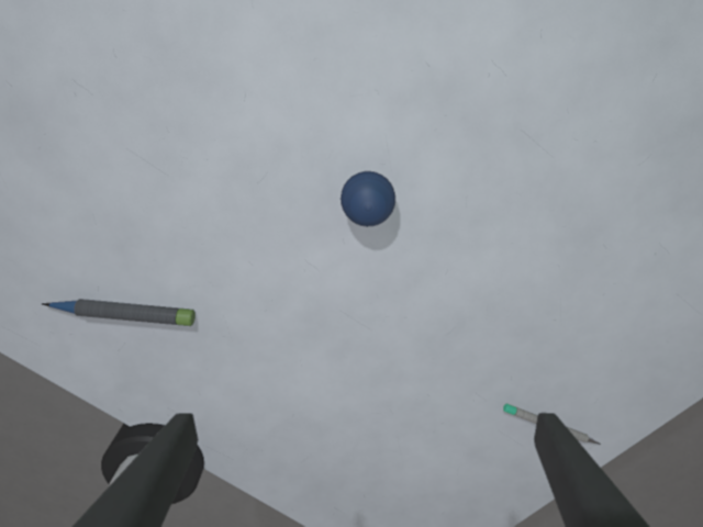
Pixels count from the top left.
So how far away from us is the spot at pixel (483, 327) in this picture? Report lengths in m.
0.417 m.

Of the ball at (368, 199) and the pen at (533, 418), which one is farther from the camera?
The pen.

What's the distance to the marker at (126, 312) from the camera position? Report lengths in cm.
40.5 cm.

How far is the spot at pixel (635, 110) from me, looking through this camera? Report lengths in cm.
33.7 cm.

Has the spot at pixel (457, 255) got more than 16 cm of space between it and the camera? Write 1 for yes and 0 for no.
1

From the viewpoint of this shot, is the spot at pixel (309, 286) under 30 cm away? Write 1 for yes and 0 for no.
0

